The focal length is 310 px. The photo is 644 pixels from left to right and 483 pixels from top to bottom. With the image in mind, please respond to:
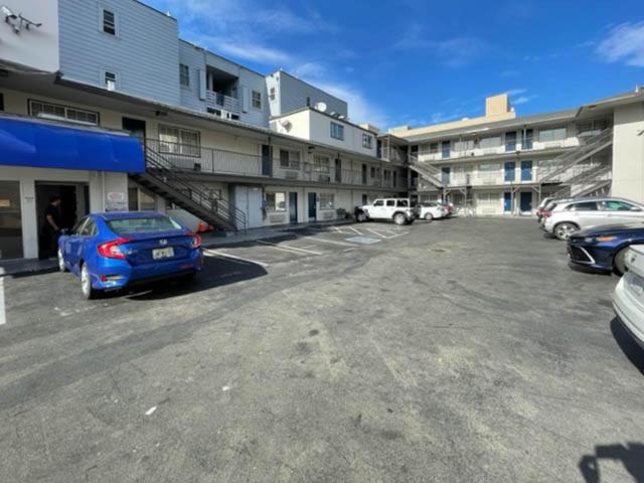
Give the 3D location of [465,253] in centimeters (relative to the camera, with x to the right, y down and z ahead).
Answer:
(499, 40, 1075)

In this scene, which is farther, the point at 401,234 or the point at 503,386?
the point at 401,234

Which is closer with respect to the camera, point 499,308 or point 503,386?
point 503,386

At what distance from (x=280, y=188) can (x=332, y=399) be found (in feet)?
61.4

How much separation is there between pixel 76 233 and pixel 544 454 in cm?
830

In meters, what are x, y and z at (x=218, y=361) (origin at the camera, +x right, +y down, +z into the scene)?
(-1.15, 1.34, 3.44)

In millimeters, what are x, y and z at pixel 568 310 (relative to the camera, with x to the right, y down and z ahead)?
(3966, 1111, 4980)

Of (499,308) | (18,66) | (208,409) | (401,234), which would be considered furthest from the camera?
(401,234)

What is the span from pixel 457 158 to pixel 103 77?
99.3 ft

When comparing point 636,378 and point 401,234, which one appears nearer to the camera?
point 636,378

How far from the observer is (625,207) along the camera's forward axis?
35.7 ft

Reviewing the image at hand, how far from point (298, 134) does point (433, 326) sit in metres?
21.7

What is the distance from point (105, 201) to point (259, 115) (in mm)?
18756

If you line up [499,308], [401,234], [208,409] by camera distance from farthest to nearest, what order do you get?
1. [401,234]
2. [499,308]
3. [208,409]

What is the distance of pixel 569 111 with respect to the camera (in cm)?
2614

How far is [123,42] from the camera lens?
17641 mm

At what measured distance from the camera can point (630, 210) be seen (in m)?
10.7

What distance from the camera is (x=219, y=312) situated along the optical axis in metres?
5.04

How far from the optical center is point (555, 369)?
127 inches

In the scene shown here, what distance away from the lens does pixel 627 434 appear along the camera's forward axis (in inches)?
90.3

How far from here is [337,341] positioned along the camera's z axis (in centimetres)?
394

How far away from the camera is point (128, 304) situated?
5445 mm

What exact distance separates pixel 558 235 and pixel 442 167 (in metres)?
23.3
